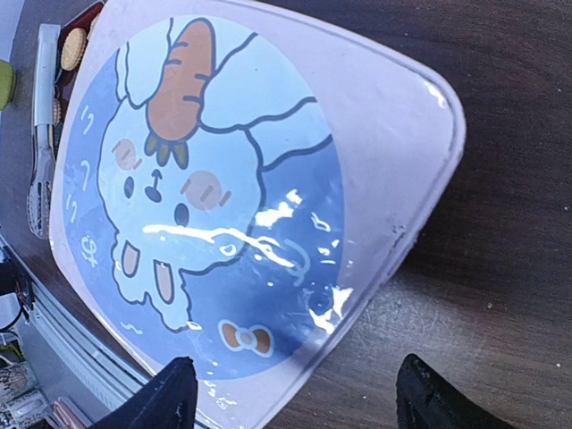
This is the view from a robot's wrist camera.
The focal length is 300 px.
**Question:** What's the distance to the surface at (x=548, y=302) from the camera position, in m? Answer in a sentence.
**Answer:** The camera is separated from the surface at (x=548, y=302) by 0.107 m.

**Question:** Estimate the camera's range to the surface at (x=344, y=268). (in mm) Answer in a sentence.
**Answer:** Seen from the camera, the surface at (x=344, y=268) lies at a depth of 88 mm.

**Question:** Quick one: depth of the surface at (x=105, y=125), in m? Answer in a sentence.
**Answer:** The camera is separated from the surface at (x=105, y=125) by 0.121 m.

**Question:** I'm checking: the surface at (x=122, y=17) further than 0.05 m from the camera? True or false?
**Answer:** True

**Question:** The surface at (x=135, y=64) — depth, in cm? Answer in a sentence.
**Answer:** Seen from the camera, the surface at (x=135, y=64) lies at a depth of 10.8 cm.

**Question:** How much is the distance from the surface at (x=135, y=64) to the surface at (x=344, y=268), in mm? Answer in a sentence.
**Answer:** The 3D distance between the surface at (x=135, y=64) and the surface at (x=344, y=268) comes to 117 mm.

